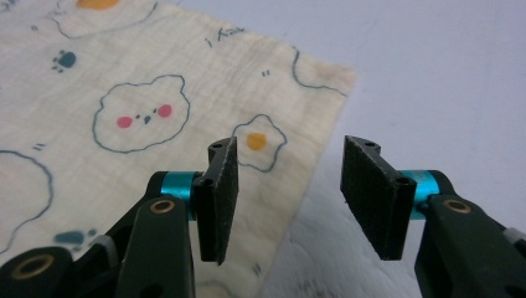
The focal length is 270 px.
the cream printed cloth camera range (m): 0.154
